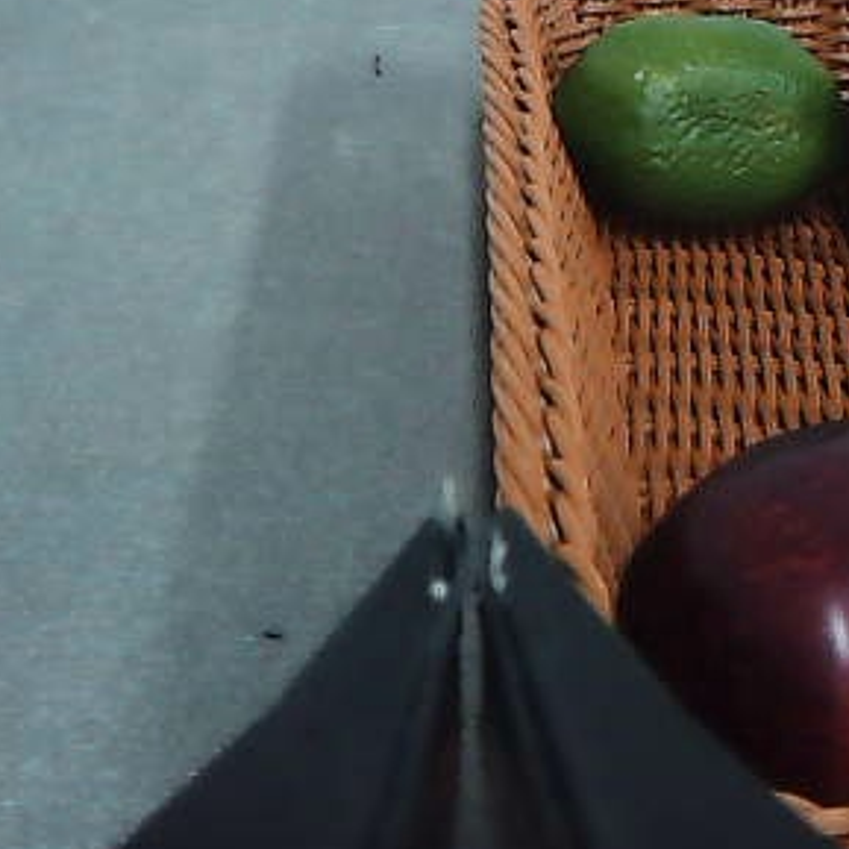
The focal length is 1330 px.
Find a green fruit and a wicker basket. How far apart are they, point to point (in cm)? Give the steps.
Green fruit: at (697, 118), depth ≈ 34.3 cm
Wicker basket: at (653, 353), depth ≈ 32.8 cm
Offset in the image plane ≈ 6.1 cm
Depth offset = 34.3 − 32.8 = 1.5 cm
Distance = √(offset in the image plane² + depth offset²) = √(6.1² + 1.5²) = 6.3 cm
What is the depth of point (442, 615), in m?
0.105
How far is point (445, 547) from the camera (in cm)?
11.8
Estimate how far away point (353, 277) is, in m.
0.362
